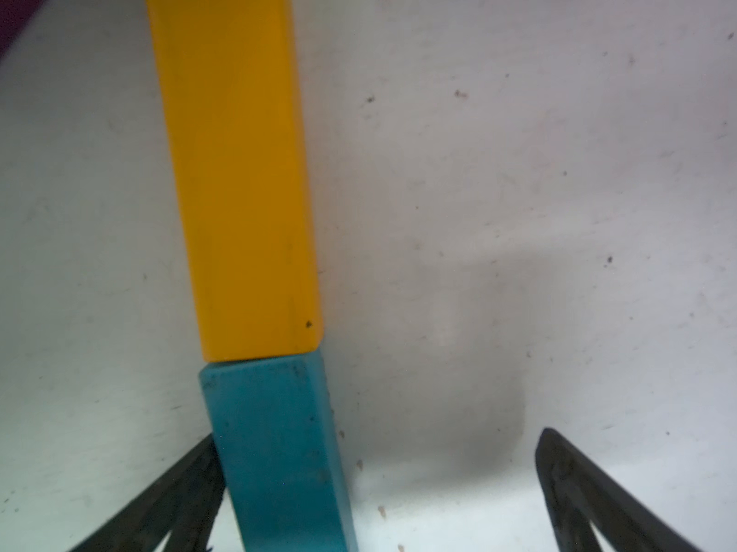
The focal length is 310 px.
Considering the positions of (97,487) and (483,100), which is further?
(97,487)

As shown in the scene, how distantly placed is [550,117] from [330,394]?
10.0 centimetres

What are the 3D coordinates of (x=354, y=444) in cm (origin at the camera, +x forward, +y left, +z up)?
(10.3, 0.4, -5.2)

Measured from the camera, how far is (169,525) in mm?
75

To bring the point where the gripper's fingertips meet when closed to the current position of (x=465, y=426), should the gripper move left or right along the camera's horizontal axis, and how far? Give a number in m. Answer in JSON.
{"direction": "right", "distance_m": 0.027}

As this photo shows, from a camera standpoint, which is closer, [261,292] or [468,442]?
[261,292]

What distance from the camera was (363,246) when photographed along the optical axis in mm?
91

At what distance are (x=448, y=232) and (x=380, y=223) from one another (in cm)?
2.0

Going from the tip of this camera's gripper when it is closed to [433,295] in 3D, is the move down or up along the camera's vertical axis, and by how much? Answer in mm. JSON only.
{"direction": "up", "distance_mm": 44}

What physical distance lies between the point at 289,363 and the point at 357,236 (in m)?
0.04

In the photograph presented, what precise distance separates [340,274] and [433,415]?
53 millimetres

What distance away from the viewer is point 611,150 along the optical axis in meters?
0.08

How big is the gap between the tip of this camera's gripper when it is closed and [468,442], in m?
0.03

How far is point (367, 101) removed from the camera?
8.3 cm

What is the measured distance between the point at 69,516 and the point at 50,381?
0.145 ft

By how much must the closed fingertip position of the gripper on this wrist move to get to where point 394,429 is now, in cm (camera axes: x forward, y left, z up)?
(0.6, -0.4, 0.2)

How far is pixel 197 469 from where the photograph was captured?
84 mm

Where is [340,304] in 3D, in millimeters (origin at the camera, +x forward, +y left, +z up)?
(94, 8, -8)

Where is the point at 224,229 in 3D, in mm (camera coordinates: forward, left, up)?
(78, 35, 11)

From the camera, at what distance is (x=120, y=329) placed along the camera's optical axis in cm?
9.5

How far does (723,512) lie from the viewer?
0.11 meters

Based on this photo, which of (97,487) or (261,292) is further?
(97,487)

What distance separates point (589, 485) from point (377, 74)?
0.356ft

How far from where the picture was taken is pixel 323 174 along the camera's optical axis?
3.43 inches

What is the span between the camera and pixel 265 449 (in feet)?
0.28
